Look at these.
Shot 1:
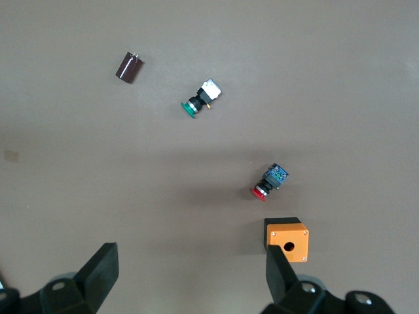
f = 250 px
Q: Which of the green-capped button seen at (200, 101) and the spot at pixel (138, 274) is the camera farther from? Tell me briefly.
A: The more distant is the spot at pixel (138, 274).
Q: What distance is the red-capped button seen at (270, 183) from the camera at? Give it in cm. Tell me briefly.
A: Around 52.0cm.
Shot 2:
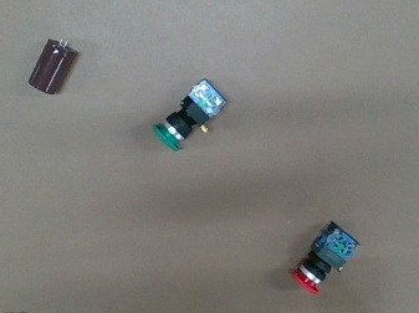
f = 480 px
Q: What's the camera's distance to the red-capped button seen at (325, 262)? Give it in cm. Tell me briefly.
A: I'd say 53.9cm.
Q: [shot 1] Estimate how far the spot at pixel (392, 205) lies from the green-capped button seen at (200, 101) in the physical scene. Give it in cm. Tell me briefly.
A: The distance is about 48.1cm.
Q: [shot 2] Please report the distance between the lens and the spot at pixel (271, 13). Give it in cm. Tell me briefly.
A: 50.4cm from the camera.
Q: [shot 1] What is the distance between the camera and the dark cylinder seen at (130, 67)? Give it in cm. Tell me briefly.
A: The dark cylinder seen at (130, 67) sits about 47.9cm away.
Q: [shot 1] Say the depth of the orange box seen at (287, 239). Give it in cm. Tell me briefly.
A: It's roughly 50.6cm from the lens.
